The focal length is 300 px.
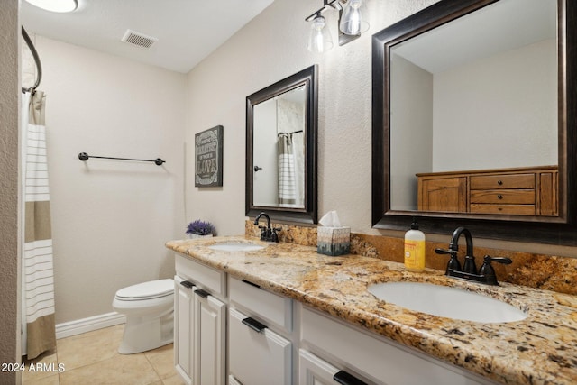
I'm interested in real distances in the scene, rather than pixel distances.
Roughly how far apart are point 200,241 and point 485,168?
1.56 meters

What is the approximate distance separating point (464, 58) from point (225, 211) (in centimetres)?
195

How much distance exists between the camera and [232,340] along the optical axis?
1.28 metres

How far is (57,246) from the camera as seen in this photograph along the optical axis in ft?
8.21

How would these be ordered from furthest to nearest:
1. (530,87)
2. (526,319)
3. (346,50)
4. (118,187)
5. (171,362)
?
(118,187)
(171,362)
(346,50)
(530,87)
(526,319)

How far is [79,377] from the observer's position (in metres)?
1.95

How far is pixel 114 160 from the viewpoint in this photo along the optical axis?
9.14ft

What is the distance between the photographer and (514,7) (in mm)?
1012

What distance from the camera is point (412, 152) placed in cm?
127

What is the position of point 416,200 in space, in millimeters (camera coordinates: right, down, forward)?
(526, 33, 1240)

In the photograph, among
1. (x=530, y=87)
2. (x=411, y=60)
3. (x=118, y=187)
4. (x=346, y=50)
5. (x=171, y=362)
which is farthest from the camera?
(x=118, y=187)

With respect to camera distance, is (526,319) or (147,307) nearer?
(526,319)

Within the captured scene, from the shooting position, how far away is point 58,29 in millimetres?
2354

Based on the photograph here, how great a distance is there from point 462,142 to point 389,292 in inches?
23.7

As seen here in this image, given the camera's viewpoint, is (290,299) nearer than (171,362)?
Yes

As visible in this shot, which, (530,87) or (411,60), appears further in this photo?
(411,60)

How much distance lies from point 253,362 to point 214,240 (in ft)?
3.08

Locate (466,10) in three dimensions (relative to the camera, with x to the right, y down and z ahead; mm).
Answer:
(649, -663, 1103)

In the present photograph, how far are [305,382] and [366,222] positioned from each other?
29.7 inches

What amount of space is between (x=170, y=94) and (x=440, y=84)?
2722 mm

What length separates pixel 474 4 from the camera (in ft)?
3.55

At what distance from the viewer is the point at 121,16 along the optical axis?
219 cm

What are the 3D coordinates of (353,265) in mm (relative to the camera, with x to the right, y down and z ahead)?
(262, 292, 1212)
